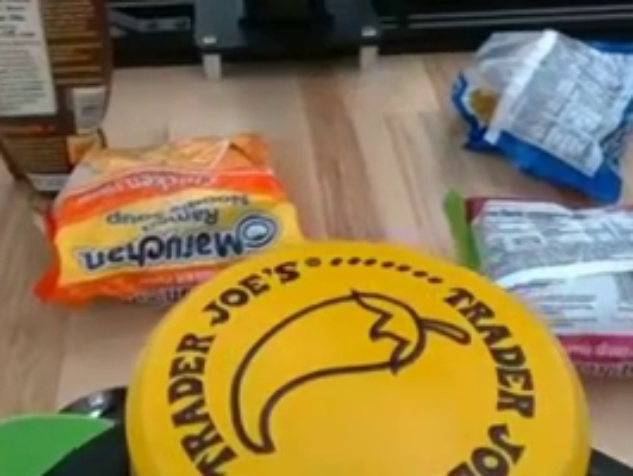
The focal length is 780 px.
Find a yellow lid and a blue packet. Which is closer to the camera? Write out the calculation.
Yellow lid: at (358, 429), depth ≈ 7.5 cm
Blue packet: at (555, 91), depth ≈ 41.5 cm
Depths: 7.5 < 41.5
Closer to the camera: yellow lid
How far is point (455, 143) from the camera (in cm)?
47.0
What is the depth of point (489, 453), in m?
0.07
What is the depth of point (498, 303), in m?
0.09
